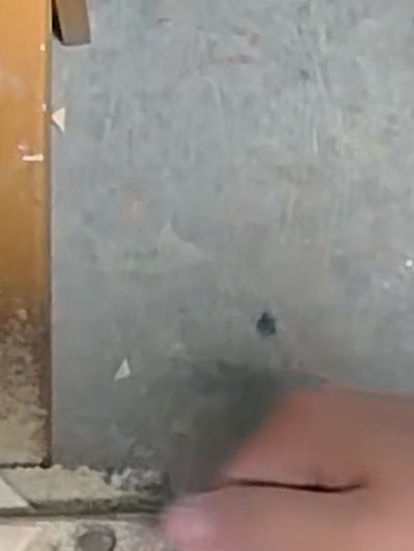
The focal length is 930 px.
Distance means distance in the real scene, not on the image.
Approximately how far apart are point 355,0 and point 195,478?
2.409ft

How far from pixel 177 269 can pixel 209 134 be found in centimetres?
20.4

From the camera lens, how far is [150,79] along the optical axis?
1.315 m

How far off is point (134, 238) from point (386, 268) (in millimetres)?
338

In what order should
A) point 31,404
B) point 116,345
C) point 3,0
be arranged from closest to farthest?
point 31,404 < point 3,0 < point 116,345

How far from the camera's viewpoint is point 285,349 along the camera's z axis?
1.207 metres

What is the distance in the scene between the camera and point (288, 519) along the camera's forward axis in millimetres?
305

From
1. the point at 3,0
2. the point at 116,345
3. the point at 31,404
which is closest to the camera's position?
the point at 31,404

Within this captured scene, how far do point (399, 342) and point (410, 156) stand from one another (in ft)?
0.872

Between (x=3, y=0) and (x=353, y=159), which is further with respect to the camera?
(x=353, y=159)

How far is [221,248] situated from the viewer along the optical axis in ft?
4.076

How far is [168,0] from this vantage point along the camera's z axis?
134.8 cm

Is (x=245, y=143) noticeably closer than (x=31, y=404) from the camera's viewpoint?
No

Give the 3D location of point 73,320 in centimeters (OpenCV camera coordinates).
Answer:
(-17.0, 5.7, 117.6)

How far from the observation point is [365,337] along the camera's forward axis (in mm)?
1214

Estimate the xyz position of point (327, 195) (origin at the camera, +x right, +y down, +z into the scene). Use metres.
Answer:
(0.163, -0.109, 1.276)

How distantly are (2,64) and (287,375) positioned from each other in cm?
83.4

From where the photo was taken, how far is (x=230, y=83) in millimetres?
1321

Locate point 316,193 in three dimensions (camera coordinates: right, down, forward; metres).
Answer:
(0.148, -0.111, 1.275)

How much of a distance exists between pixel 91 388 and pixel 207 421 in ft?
0.499

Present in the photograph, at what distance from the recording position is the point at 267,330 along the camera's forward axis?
1213mm

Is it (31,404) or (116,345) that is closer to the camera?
(31,404)

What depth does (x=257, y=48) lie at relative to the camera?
134.0 centimetres
